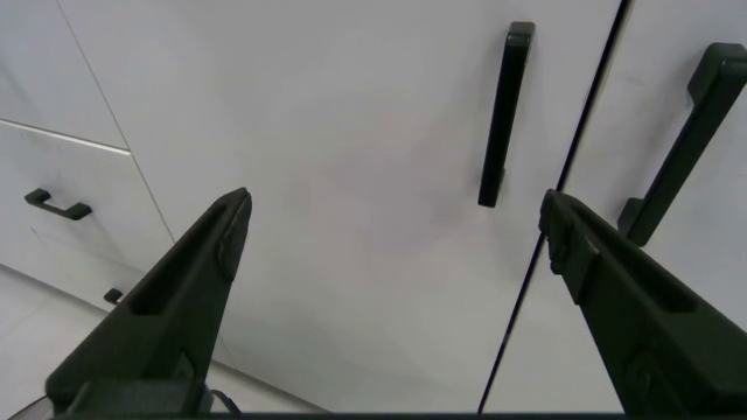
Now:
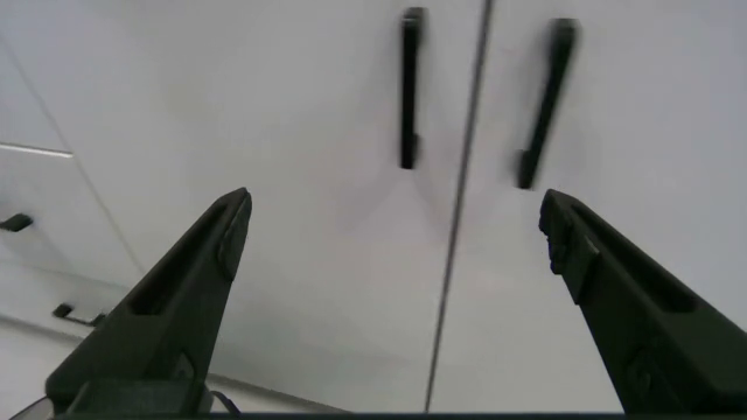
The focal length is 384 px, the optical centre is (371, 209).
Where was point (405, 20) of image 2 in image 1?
[509, 38]
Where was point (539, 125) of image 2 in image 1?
[670, 175]
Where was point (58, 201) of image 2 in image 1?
[115, 195]
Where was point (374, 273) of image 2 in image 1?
[429, 305]
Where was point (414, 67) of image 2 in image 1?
[515, 93]
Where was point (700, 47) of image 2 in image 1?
out of view
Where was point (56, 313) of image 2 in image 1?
[107, 297]
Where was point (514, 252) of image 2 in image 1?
hidden
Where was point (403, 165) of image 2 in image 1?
[480, 201]
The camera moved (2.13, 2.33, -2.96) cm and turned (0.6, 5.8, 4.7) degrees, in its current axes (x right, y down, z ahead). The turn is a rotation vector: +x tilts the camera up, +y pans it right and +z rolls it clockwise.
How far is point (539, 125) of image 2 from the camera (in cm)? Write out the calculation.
Match in image 1: (670, 175)
Lens distortion: small
Corrected for the turn = (670, 175) rotated by (-0.6, -5.8, -4.7) degrees = (608, 160)
Disparity in x = 608 − 539 = 69 px
Pixels from centre = 608 − 371 = 237 px
Depth = (focal length × move right − pixels from centre × move ahead) / disparity = (384 × 2.13 − 237 × (-2.96)) / 69 = (817.92 − (-701.52)) / 69 = 1519.44 / 69 = 22.0 cm
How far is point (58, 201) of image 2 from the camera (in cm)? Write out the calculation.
Match in image 1: (115, 195)
Lens distortion: small
Corrected for the turn = (115, 195) rotated by (-0.6, -5.8, -4.7) degrees = (54, 222)
Disparity in y = 222 − 201 = 21 px
Pixels from centre = 222 − 209 = 13 px
Depth = (focal length × move down − pixels from centre × move ahead) / disparity = (384 × 2.33 − 13 × (-2.96)) / 21 = (894.72 − (-38.48)) / 21 = 933.2 / 21 = 44.4 cm
